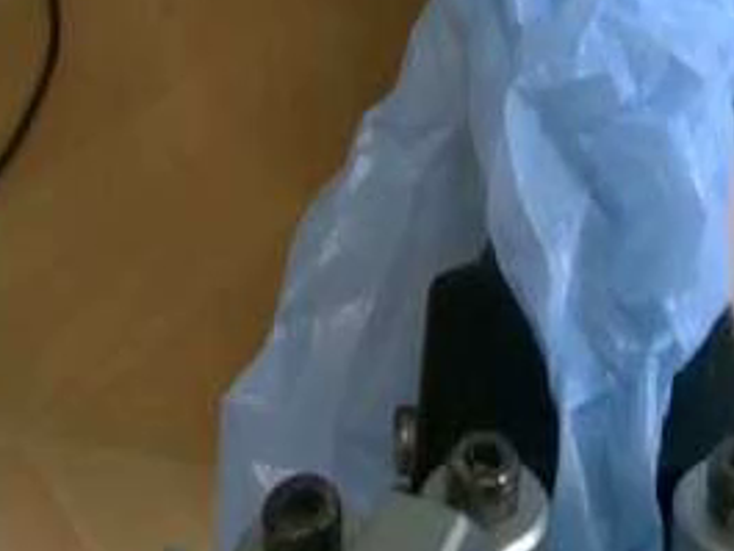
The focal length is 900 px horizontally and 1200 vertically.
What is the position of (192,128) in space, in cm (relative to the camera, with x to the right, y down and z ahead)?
(-16.5, -10.7, 90.0)

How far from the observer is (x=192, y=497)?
826mm

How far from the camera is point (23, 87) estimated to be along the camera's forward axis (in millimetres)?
855

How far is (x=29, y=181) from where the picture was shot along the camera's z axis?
837 millimetres

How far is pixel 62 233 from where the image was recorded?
835mm

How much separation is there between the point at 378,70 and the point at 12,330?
40.3 centimetres

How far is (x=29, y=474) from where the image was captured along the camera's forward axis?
783 mm

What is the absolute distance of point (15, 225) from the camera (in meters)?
0.823

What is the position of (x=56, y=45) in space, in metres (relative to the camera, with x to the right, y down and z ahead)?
(-0.284, -0.161, 0.874)

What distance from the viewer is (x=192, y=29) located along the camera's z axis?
924mm

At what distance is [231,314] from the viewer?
0.873 m

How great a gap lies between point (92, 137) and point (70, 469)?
22.9cm

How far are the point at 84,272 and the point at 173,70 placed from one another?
17.6 cm

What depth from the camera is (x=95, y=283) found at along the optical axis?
0.834 m

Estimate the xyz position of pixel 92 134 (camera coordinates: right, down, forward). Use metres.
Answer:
(-0.249, -0.098, 0.866)
